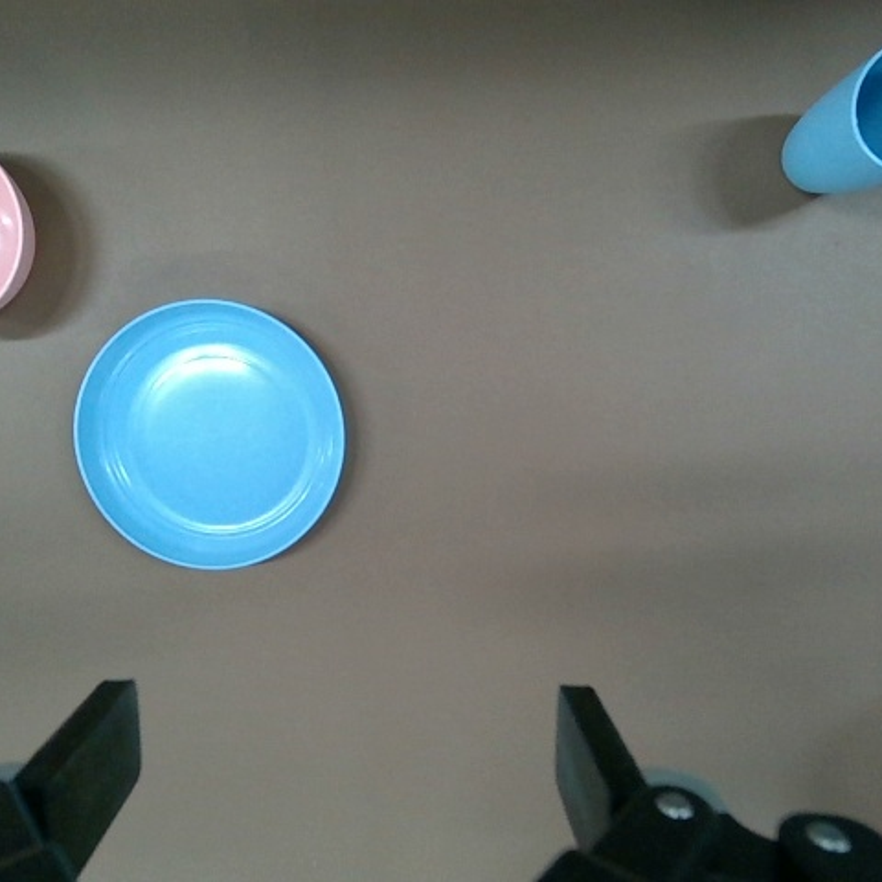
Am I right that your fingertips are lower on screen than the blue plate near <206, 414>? yes
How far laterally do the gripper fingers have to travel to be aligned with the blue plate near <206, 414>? 13.2cm left
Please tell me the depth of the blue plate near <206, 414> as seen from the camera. 53.6cm
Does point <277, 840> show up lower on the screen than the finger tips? yes
